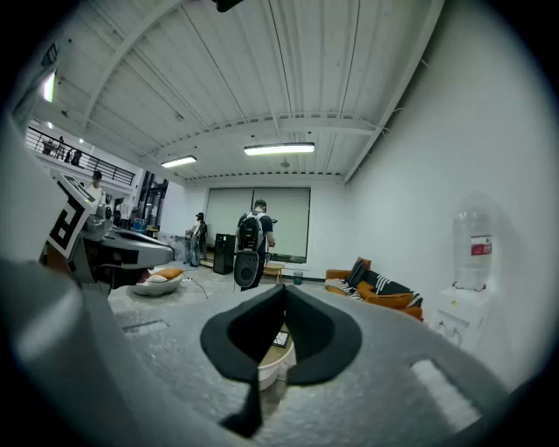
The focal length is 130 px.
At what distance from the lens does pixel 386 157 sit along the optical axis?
160.3 centimetres

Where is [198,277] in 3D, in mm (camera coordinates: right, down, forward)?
(-2004, 1387, 2678)

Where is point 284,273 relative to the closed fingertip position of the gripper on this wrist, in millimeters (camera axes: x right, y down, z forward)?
(40, 1471, 3398)

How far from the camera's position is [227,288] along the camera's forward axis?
7.813ft

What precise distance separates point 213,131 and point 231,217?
2.684m

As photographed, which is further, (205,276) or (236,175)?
(236,175)

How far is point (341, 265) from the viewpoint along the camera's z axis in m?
3.250

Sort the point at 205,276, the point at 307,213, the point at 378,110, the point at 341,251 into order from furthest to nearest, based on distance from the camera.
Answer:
1. the point at 307,213
2. the point at 341,251
3. the point at 205,276
4. the point at 378,110

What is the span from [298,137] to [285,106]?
0.719m

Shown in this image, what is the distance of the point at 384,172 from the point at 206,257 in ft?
16.574

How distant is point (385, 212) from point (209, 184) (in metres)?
4.985

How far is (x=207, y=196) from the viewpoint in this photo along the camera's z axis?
4351 mm

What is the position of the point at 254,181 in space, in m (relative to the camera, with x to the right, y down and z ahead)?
(-0.880, -1.167, 3.944)

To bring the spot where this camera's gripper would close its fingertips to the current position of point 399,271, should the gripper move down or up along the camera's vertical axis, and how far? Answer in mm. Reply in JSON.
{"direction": "down", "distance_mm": 591}

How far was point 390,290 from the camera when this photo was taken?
123.6 centimetres

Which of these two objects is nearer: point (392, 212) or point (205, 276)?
point (392, 212)

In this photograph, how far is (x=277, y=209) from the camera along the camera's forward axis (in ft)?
12.956

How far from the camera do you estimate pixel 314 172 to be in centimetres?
359.4

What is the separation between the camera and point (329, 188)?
363.5 cm

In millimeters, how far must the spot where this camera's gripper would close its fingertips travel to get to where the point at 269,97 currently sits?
2013

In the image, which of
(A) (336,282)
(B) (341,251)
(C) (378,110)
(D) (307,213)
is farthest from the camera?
(D) (307,213)

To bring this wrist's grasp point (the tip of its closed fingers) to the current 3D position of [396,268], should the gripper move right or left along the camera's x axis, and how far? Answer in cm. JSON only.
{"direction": "right", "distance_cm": 142.8}

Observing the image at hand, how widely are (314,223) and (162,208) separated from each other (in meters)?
6.626

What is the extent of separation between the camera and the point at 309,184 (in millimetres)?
3700

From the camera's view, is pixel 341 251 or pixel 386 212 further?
pixel 341 251

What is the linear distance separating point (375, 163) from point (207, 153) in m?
3.605

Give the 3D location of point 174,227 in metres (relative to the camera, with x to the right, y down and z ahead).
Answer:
(-4.253, 0.335, 4.306)
